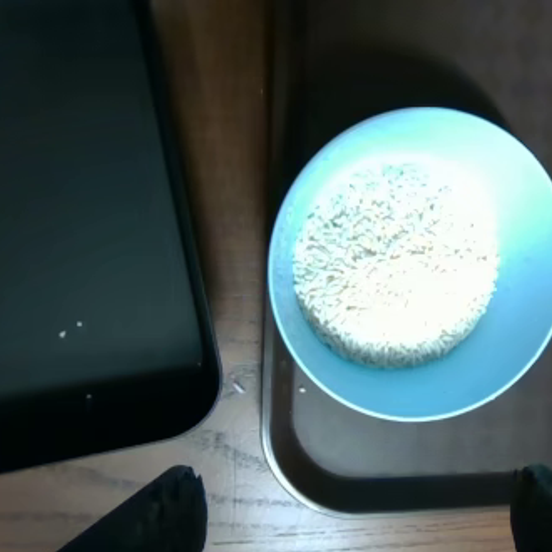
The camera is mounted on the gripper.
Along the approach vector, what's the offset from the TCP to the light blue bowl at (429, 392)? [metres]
0.124
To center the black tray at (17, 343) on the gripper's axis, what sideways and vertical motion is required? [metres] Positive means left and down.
[0.143, 0.045]
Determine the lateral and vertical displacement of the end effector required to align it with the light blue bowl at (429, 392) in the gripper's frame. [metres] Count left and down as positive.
[-0.033, 0.067]
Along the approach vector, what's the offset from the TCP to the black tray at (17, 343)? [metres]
0.127
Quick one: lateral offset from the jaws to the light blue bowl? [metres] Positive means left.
-0.033
